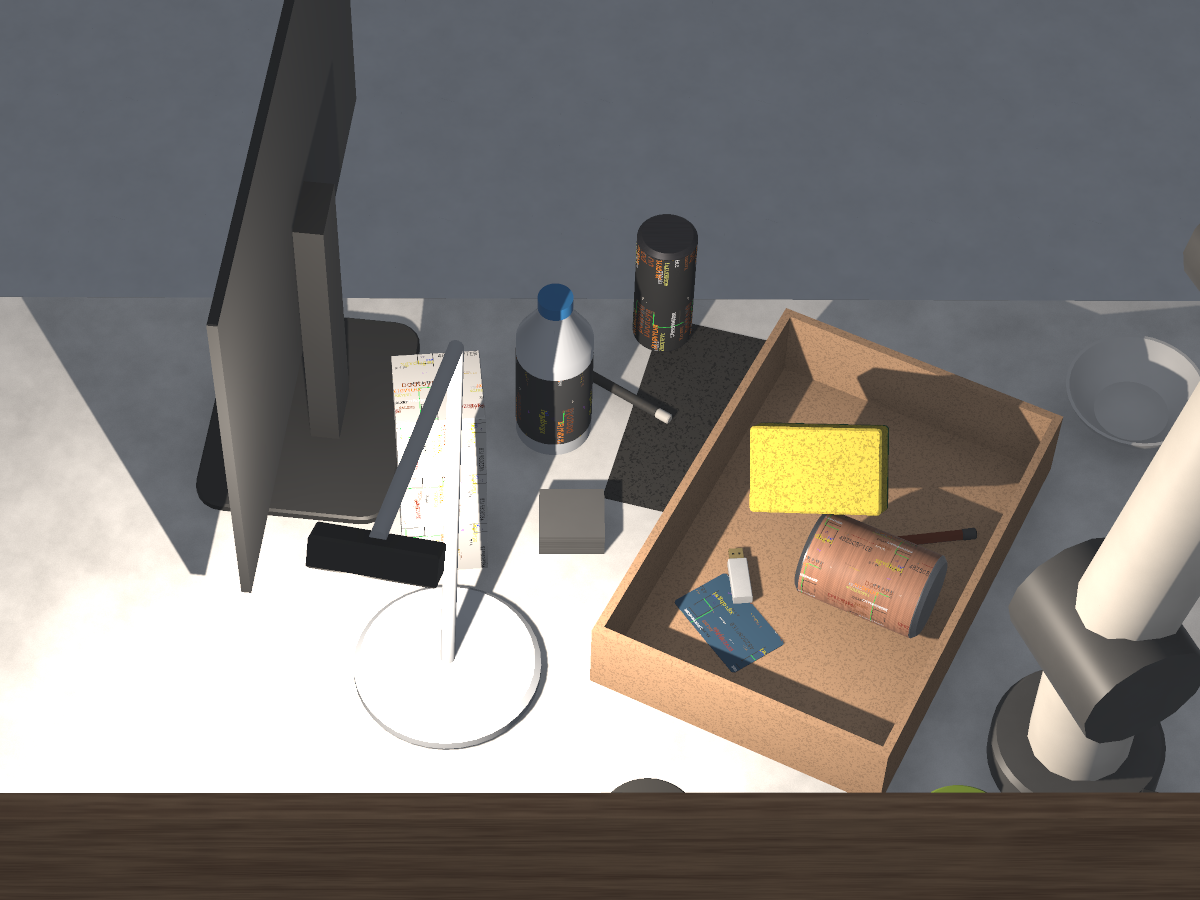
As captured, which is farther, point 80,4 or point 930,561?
point 80,4

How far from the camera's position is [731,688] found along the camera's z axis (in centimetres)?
237.2

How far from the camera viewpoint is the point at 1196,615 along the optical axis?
2.515m

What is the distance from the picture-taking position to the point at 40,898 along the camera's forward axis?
2.071 m

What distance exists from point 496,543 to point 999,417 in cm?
44.7

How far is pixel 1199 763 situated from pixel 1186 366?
1.286 ft

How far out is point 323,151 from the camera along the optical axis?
8.251 feet

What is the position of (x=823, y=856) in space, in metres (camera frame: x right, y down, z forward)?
(0.153, 0.278, 2.039)

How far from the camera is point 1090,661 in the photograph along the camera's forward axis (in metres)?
2.230

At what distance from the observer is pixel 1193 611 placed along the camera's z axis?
2.518 metres

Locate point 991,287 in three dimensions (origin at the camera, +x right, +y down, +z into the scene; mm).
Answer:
(490, -203, 3729)

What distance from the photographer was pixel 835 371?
263.1 centimetres

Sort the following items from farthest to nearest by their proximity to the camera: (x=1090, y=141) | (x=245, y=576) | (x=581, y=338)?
1. (x=1090, y=141)
2. (x=581, y=338)
3. (x=245, y=576)

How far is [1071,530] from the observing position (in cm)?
256.5

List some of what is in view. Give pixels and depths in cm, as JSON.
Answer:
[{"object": "can", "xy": [870, 574], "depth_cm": 244.7}, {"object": "bowl", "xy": [1131, 388], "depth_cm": 265.5}]

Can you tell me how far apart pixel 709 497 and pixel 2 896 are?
76.6cm

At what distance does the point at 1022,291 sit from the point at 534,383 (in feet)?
4.399

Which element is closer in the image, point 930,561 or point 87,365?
point 930,561
